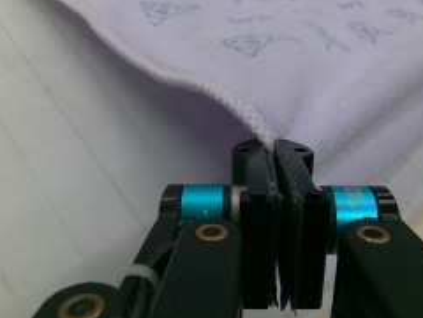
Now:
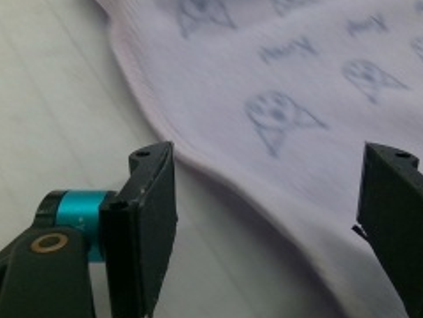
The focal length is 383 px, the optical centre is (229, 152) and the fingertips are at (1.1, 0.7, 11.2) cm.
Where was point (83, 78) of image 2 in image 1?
[3, 46]
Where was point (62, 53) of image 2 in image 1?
out of view
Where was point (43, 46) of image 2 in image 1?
out of view
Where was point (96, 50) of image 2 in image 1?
[15, 22]
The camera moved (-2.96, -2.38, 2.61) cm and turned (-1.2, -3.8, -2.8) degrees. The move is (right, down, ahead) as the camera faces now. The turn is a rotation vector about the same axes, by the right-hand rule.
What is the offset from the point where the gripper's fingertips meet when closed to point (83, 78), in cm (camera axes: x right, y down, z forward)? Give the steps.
Same point in image 1: (3, 46)
Lens distortion: small
With the camera's turn undone = (3, 46) rotated by (1.2, 3.8, 2.8) degrees = (40, 31)
Disparity in y = 31 - 78 = -47 px
Pixels from centre = 31 - 152 = -121 px
Depth = (focal length * move down - pixels from centre * move ahead) / disparity = (383 * (-2.38) - (-121) * 2.61) / (-47) = (-911.54 - (-315.81)) / (-47) = -595.73 / (-47) = 12.7 cm
Right of the camera = (x - centre x) * depth / focal length = (83 - 229) * 12.7 / 383 = -4.8 cm
Down from the camera = (y - centre y) * depth / focal length = (78 - 152) * 12.7 / 383 = -2.5 cm
From the fingertips = (right, down, depth) - fingertips = (-4.8, -2.5, 12.7) - (1.1, 0.7, 11.2) = (-5.9, -3.2, 1.5) cm
Between the fingers? no
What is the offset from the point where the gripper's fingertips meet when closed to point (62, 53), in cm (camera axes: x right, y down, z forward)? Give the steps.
Same point in image 1: out of view, so can't triangulate
Depth: about 13.6 cm
Right of the camera = (x - centre x) * depth / focal length = (62 - 229) * 13.6 / 383 = -5.9 cm
Down from the camera = (y - centre y) * depth / focal length = (53 - 152) * 13.6 / 383 = -3.5 cm
From the fingertips = (right, down, depth) - fingertips = (-5.9, -3.5, 13.6) - (1.1, 0.7, 11.2) = (-7.0, -4.2, 2.4) cm
Between the fingers? no
